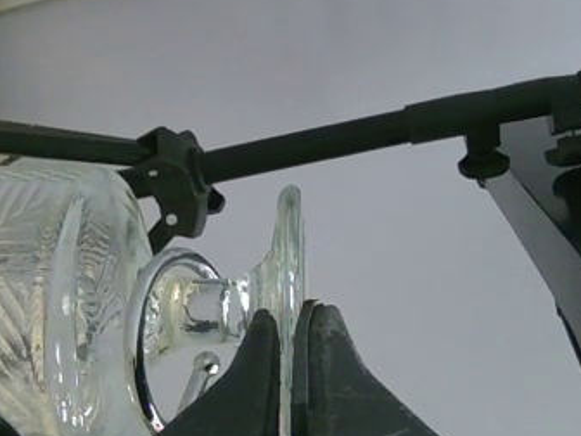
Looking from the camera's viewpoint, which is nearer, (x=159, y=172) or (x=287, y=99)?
(x=159, y=172)

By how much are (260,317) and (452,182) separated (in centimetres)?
59.7

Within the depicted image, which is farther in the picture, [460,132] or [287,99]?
[287,99]

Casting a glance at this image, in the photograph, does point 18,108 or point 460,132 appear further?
point 18,108

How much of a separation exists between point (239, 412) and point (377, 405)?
0.057 feet

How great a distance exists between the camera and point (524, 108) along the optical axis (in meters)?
0.40

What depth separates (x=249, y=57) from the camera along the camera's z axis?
2.374ft

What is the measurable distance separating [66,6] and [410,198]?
385 mm

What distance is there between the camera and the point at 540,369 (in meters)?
0.72

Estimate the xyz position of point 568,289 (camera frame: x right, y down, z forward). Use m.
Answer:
(0.119, 0.031, 0.316)

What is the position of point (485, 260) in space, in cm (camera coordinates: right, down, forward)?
(18.7, 4.1, 71.6)

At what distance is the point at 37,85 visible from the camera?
751 mm

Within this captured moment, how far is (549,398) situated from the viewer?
72.2 centimetres

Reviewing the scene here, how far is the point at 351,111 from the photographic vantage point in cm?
71.9

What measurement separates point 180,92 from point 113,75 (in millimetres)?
70

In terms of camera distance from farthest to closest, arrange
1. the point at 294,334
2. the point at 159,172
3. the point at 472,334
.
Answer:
the point at 472,334 > the point at 159,172 > the point at 294,334

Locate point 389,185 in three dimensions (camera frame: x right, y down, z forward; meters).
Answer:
(0.096, -0.031, 0.721)

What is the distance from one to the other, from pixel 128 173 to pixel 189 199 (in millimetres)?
36

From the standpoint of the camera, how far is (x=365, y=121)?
411 mm

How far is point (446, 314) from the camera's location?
730 mm

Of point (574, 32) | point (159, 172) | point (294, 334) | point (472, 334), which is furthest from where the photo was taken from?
point (472, 334)

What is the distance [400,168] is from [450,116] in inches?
12.37

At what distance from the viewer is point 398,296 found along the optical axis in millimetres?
735
